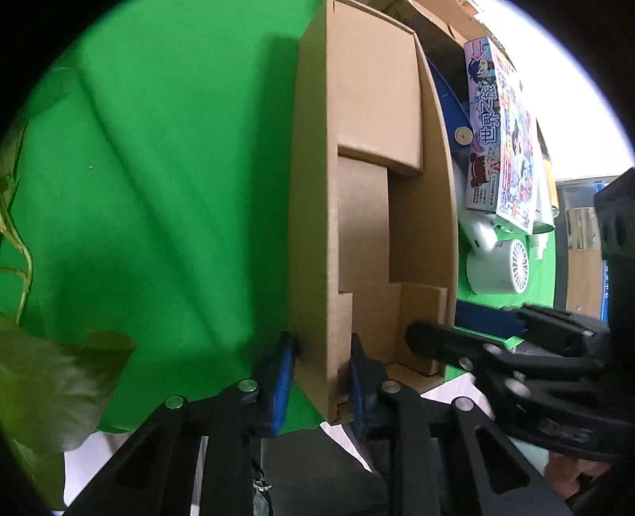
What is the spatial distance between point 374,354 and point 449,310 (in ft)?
0.174

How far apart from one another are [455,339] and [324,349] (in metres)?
0.063

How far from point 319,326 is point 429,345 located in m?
0.059

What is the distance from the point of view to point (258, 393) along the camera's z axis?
0.254 feet

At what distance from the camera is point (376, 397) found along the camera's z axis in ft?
0.254

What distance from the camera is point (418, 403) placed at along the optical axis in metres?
0.068

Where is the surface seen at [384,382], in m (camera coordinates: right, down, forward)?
(0.024, 0.040, 0.082)

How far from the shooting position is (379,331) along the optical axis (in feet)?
0.471

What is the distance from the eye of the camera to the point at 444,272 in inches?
5.18

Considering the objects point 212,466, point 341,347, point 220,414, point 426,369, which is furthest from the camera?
point 426,369

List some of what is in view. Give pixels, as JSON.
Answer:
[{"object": "green cloth", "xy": [159, 199]}, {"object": "open brown cardboard box", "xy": [373, 206]}, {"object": "book", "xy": [504, 139]}]

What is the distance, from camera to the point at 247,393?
76 mm

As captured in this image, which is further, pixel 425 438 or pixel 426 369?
pixel 426 369

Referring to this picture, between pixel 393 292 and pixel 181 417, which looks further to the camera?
pixel 393 292

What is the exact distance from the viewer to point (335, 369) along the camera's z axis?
9.7 centimetres

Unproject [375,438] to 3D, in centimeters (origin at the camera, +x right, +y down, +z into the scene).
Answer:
(2.0, 5.6, 6.8)

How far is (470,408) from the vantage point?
63 millimetres
